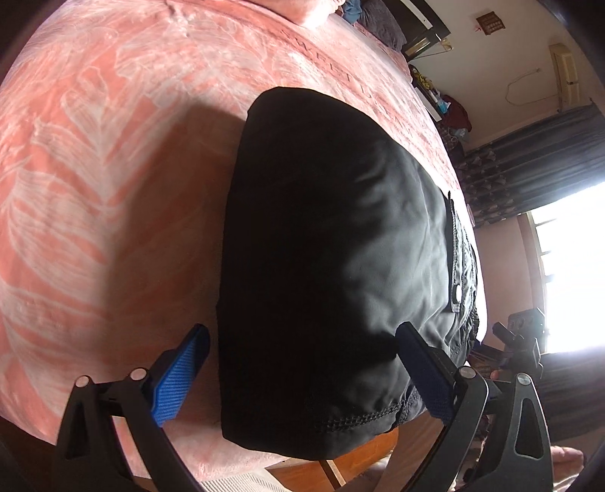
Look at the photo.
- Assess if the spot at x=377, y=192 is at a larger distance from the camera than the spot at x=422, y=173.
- No.
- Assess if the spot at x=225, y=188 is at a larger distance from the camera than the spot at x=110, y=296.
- Yes.
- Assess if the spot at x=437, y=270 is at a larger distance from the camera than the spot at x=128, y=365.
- Yes.
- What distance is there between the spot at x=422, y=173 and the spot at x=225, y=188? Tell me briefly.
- I'd say 15.6 cm.
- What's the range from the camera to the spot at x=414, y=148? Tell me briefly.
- 42.8 cm.
